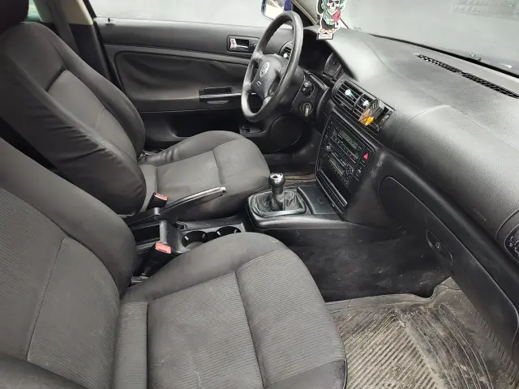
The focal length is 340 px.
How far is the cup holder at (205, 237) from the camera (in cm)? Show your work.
Endpoints: (182, 244), (236, 227)
Actual size: about 16.9 cm
Apparent size = sqrt((236 - 182)^2 + (244 - 227)^2) = 57 px
Distance = focal length * actual size / apparent size = 340 * 16.9 / 57 = 100.8 cm
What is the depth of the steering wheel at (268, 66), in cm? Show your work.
Endpoints: (295, 12), (249, 121)
Actual size: about 41.5 cm
Apparent size = sqrt((295 - 249)^2 + (121 - 12)^2) = 118 px
Distance = focal length * actual size / apparent size = 340 * 41.5 / 118 = 119.6 cm
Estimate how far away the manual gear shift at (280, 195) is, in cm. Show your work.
Endpoints: (248, 203), (305, 203)
Actual size: about 17.0 cm
Apparent size = 305 - 248 = 57 px
Distance = focal length * actual size / apparent size = 340 * 17.0 / 57 = 101.4 cm
